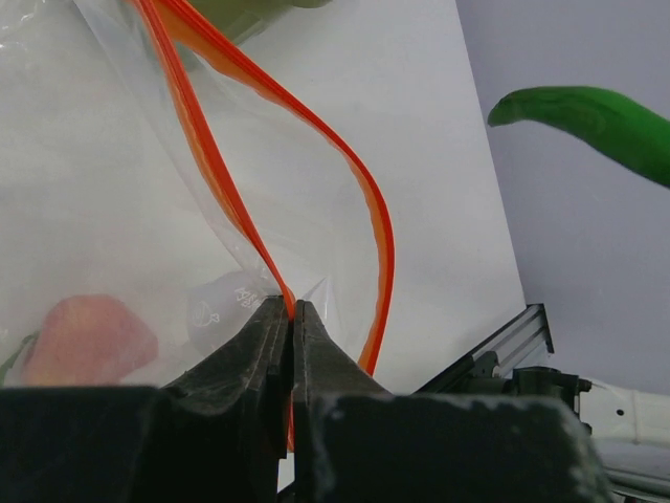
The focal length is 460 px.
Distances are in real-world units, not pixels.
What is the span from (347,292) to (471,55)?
1.805 feet

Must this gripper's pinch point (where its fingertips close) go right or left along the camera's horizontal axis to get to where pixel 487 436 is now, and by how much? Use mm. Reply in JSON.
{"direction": "right", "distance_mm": 25}

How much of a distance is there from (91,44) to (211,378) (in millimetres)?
349

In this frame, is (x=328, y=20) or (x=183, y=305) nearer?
(x=183, y=305)

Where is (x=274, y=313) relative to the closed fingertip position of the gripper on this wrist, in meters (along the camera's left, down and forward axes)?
(0.003, -0.001, -0.023)

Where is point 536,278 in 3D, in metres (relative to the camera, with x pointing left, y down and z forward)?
(-0.360, 0.048, 0.834)

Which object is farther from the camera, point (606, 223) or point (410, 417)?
point (606, 223)

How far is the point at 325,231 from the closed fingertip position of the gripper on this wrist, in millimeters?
336

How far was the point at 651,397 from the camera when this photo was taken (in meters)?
0.483

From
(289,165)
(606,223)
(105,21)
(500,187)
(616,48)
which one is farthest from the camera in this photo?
(500,187)

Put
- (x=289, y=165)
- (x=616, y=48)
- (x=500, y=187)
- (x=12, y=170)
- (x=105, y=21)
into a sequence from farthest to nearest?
(x=500, y=187) > (x=616, y=48) > (x=289, y=165) > (x=105, y=21) > (x=12, y=170)

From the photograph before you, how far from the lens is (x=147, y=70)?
355 mm

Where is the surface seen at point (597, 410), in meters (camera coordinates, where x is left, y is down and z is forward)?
(-0.277, 0.168, 0.492)

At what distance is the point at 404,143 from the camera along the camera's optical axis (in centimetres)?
60.9

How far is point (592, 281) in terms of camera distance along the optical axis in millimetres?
783

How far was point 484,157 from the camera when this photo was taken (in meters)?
0.770

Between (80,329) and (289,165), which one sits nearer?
(80,329)

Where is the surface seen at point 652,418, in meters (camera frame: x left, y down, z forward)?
(-0.318, 0.168, 0.469)

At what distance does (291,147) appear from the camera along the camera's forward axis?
0.465m

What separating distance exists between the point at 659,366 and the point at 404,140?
0.553m

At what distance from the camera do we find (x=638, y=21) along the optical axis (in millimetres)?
666

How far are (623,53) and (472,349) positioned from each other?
48.2cm

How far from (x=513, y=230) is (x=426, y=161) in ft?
0.953

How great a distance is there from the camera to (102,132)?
1.083 ft

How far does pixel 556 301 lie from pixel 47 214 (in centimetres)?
79.4

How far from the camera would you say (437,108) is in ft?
2.241

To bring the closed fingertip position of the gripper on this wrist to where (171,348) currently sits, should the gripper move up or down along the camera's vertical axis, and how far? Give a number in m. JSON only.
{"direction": "down", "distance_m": 0.056}
